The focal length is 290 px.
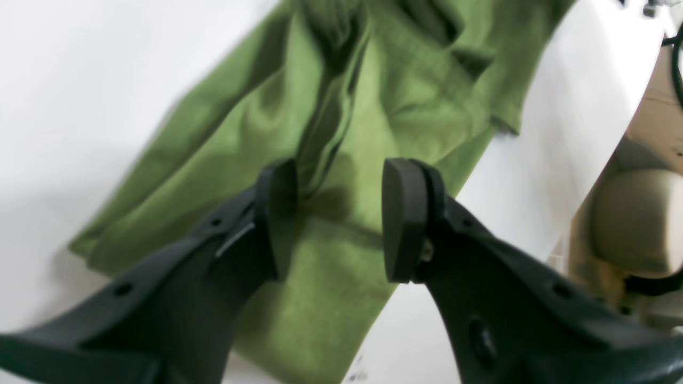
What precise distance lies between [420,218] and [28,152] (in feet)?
0.517

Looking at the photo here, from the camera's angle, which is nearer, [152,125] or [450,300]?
[450,300]

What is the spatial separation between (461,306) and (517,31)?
0.777 feet

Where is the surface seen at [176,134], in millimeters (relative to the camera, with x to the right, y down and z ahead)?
(-77, -27, 131)

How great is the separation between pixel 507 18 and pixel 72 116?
0.918ft

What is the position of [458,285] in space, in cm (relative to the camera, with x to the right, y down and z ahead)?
(3.1, 2.5, 8.1)

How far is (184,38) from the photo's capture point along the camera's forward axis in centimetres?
13.4

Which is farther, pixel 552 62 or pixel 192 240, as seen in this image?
pixel 552 62

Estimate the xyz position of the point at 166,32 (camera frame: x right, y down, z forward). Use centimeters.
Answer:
(-8.3, -7.4, 13.1)

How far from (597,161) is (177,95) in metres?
0.371

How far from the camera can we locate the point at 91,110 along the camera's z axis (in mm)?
123

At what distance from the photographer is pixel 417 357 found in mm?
213

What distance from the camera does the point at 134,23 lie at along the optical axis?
12.7cm

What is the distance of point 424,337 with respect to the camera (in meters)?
0.216

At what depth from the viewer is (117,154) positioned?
0.128m

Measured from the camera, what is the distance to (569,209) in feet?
0.922

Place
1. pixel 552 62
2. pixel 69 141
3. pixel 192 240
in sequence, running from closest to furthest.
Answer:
pixel 192 240, pixel 69 141, pixel 552 62

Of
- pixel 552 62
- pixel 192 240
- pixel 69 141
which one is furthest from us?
pixel 552 62

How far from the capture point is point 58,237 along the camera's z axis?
0.123 m

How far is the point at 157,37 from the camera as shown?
0.130 m

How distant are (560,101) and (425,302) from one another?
0.726 feet

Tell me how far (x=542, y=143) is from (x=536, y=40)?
86mm

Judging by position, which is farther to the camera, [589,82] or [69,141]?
[589,82]
